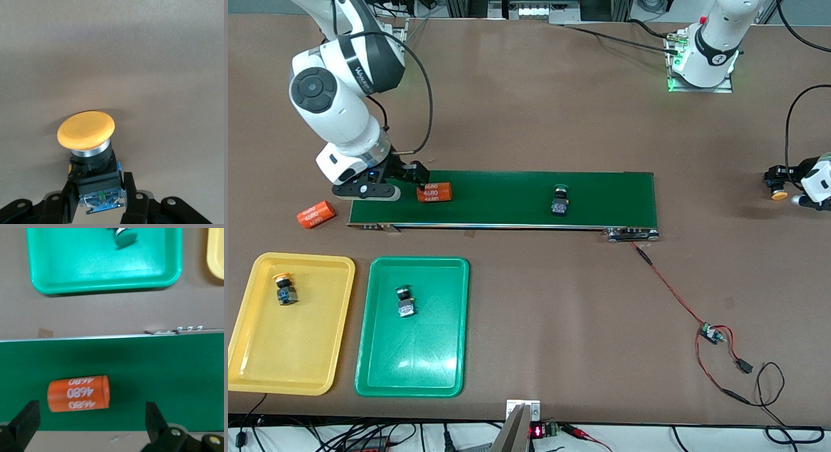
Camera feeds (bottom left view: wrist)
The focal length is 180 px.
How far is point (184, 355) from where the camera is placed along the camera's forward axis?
10.35 inches

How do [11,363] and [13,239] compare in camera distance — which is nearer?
[11,363]

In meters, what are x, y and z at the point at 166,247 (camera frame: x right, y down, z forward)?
(0.092, -0.156, 0.305)

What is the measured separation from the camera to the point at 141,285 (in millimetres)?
296

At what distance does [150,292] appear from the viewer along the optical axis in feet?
1.051

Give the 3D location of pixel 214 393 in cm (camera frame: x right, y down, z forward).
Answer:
(15.1, 7.9, 26.9)

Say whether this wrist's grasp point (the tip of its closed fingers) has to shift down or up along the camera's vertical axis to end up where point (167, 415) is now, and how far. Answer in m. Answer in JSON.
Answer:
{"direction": "down", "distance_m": 0.054}

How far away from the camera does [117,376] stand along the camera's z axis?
0.887ft

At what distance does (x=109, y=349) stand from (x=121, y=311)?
0.299ft

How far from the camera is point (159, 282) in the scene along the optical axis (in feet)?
0.964

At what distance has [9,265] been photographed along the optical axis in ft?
1.065

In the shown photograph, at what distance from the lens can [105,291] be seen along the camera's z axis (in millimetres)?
324

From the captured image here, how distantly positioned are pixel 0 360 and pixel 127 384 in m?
0.200

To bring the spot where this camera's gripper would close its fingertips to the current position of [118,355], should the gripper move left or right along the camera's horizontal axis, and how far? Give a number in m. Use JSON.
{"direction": "right", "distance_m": 0.026}

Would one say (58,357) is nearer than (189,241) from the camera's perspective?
Yes

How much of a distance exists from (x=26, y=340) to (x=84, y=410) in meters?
0.140

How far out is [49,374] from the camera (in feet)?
0.899

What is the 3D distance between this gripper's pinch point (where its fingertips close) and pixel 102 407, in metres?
0.072

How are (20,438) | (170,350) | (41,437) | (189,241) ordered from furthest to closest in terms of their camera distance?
(41,437) → (189,241) → (170,350) → (20,438)

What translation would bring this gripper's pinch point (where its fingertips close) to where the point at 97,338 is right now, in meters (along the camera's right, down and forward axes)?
(-0.006, -0.063, 0.102)

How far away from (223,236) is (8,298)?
0.390 metres

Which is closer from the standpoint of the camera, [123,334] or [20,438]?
[20,438]

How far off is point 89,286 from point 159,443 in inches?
10.23

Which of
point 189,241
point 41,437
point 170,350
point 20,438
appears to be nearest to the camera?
point 20,438

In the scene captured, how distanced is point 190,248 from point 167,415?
0.275 meters

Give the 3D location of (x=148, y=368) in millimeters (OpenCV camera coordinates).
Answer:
(54, 42, 267)

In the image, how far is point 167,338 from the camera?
0.854ft
